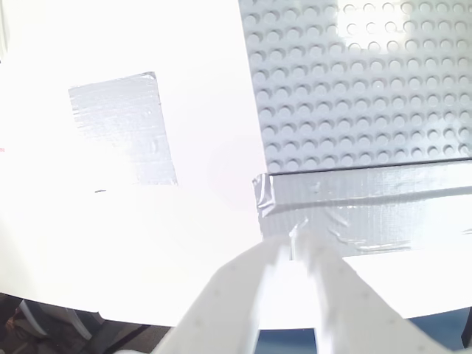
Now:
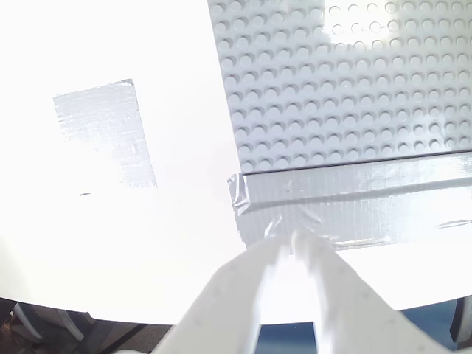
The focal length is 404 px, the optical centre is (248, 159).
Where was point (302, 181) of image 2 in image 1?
[329, 183]
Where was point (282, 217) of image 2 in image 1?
[308, 220]
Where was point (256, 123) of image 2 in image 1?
[285, 122]
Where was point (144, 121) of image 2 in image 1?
[165, 116]
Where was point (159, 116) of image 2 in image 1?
[182, 111]
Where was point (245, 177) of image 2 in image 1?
[271, 177]
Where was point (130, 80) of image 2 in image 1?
[152, 72]
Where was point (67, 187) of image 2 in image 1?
[81, 184]
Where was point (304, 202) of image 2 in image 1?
[331, 205]
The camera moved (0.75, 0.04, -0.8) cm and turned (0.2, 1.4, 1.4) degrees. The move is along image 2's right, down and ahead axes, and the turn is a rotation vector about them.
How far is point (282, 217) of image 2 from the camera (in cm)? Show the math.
Same point in image 1: (308, 220)
Lens distortion: small
With the camera's turn undone = (308, 220) rotated by (-0.2, -1.4, -1.4) degrees = (299, 220)
Parallax in x = 299 - 282 = 17 px
Pixels from centre = 299 - 248 = 51 px
Depth = (focal length · move right - pixels from centre · move ahead) / parallax = (404 · 0.75 - 51 · (-0.8)) / 17 = (303 - (-40.8)) / 17 = 343.8 / 17 = 20.2 cm
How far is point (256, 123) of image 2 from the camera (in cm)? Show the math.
Same point in image 1: (285, 122)
Lens distortion: small
With the camera's turn undone = (285, 122) rotated by (-0.2, -1.4, -1.4) degrees = (274, 123)
Parallax in x = 274 - 256 = 18 px
Pixels from centre = 274 - 248 = 26 px
Depth = (focal length · move right - pixels from centre · move ahead) / parallax = (404 · 0.75 - 26 · (-0.8)) / 18 = (303 - (-20.8)) / 18 = 323.8 / 18 = 18.0 cm
